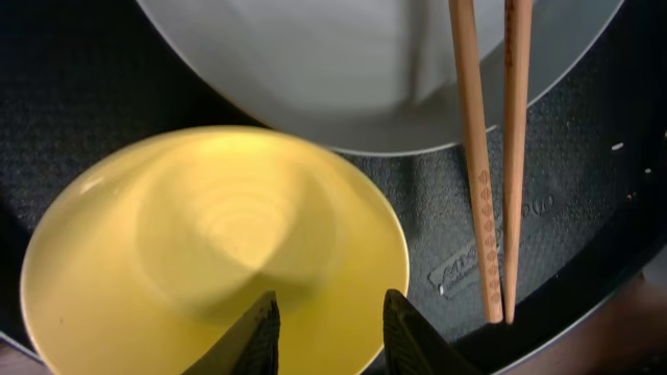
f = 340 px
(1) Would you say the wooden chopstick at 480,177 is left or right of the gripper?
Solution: Right.
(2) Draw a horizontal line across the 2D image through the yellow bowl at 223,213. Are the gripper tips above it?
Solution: No.
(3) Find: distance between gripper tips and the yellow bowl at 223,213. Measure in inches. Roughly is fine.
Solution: 3 in.
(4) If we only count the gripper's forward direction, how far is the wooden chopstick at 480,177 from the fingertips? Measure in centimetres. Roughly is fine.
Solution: 5 cm.
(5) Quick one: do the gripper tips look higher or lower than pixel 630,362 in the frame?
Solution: Higher.
